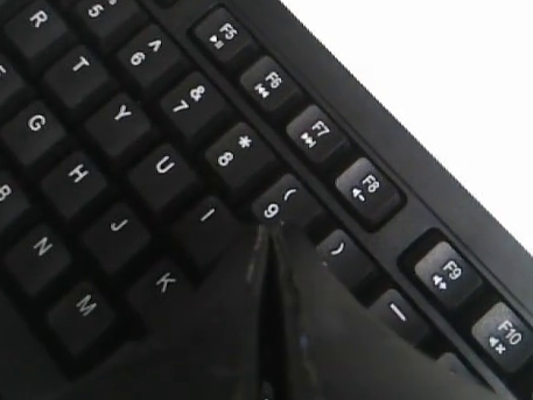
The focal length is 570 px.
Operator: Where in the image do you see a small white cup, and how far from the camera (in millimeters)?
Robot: There isn't a small white cup in this view.
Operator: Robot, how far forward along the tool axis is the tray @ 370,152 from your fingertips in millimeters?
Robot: I can't tell, because I don't see any tray.
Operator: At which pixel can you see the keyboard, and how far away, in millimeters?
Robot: 65,88, 159 mm
